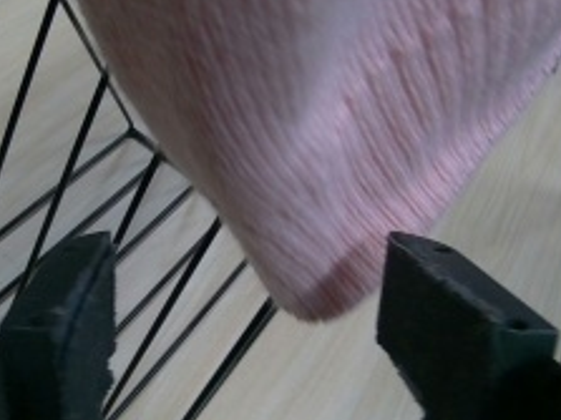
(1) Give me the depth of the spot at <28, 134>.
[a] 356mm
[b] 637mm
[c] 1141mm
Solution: a
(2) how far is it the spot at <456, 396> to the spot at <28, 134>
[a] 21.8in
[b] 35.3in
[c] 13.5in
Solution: c
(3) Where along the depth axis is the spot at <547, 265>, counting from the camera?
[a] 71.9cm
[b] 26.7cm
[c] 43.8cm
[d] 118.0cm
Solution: c
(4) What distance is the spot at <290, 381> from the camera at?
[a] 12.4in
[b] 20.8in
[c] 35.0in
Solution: a
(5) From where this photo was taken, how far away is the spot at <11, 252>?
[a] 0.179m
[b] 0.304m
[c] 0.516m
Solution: b
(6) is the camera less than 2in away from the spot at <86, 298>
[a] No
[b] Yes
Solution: a
